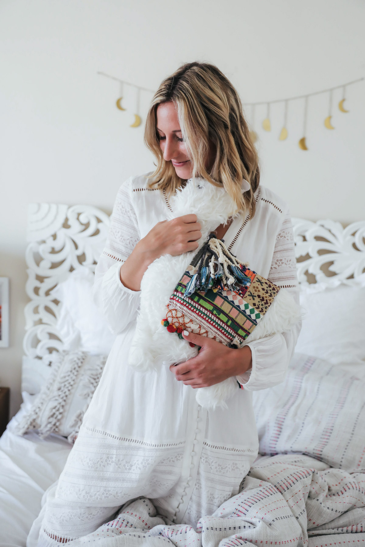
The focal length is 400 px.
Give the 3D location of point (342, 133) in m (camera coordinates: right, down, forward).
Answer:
(0.72, -0.63, 1.81)

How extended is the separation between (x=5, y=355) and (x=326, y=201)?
168 centimetres

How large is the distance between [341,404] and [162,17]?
1747 mm

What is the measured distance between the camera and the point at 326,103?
1.80 metres

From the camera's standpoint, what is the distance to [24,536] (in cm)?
103

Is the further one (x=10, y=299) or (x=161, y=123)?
(x=10, y=299)

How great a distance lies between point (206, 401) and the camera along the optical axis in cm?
81

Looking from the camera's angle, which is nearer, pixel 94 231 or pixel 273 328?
pixel 273 328

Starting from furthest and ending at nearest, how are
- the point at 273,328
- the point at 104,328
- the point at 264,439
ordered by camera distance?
the point at 104,328, the point at 264,439, the point at 273,328

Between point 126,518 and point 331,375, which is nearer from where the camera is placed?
point 126,518

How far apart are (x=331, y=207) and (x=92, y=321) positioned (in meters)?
1.19

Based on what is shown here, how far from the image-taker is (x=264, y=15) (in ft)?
5.79

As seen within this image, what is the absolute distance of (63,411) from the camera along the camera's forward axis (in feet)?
4.81

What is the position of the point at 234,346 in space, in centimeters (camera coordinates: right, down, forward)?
(11, 15, 83)

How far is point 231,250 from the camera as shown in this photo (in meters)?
0.90

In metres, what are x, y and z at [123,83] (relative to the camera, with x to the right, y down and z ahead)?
(-0.27, -0.86, 1.81)

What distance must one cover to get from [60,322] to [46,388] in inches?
14.2

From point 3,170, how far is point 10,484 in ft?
4.30

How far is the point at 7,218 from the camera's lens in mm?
1861

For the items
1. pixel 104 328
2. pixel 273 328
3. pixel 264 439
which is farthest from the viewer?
pixel 104 328

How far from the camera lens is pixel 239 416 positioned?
0.92m

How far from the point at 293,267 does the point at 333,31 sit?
4.50 ft

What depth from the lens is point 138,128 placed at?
1.84 metres
